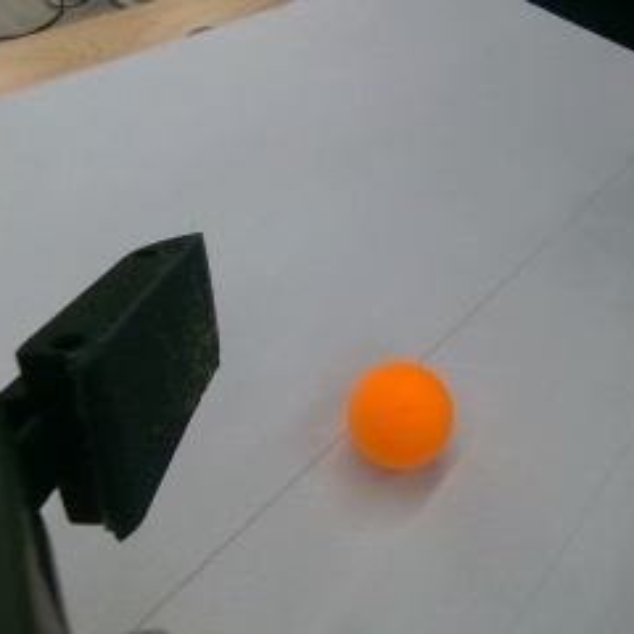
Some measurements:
the ball span across: 3.9cm.
depth reading for the ball: 20.2cm.
